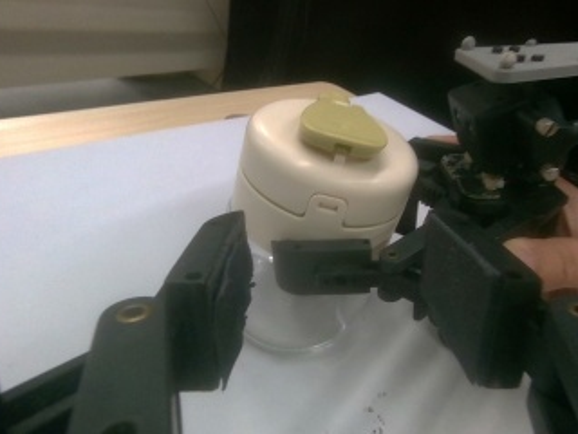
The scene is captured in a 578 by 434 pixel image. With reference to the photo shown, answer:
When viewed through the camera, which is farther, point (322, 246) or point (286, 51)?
point (286, 51)

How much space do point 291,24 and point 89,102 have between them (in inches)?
38.72

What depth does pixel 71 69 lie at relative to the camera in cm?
131.5

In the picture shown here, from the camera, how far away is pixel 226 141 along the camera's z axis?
14.89 inches

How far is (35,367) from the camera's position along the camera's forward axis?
0.18 metres

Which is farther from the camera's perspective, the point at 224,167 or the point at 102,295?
the point at 224,167

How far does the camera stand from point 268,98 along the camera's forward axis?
21.30 inches

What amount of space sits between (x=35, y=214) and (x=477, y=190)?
0.849 feet

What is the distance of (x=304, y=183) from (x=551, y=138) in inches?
3.49

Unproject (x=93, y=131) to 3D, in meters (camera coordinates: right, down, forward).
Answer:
(-0.190, -0.084, 0.384)

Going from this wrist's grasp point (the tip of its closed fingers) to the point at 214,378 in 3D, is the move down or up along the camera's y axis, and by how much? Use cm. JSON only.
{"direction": "down", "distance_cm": 2.4}

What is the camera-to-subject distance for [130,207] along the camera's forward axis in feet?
0.91

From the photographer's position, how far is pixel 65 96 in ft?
5.41

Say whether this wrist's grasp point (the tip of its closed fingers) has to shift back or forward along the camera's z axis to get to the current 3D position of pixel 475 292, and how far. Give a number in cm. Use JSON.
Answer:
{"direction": "back", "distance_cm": 3.7}

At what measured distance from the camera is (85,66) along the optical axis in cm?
133.8

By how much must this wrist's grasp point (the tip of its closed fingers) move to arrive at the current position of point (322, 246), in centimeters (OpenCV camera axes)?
(0.1, 0.4, 3.8)

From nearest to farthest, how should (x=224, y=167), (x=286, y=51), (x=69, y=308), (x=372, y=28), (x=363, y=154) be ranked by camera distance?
(x=363, y=154) < (x=69, y=308) < (x=224, y=167) < (x=372, y=28) < (x=286, y=51)

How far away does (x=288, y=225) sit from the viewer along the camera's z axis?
157mm

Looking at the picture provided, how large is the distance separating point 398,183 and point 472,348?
0.09m

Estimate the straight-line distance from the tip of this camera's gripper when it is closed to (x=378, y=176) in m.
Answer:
0.05

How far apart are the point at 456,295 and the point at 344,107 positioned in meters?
0.11

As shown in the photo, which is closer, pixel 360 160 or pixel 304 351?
pixel 360 160

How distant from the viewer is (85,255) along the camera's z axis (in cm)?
23.6

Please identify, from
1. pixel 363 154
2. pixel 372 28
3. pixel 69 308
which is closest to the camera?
pixel 363 154

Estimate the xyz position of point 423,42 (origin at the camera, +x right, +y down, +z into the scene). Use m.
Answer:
(0.257, -0.333, 0.739)

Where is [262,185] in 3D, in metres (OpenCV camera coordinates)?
(-0.010, -0.013, 0.156)

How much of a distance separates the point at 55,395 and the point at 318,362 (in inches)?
6.63
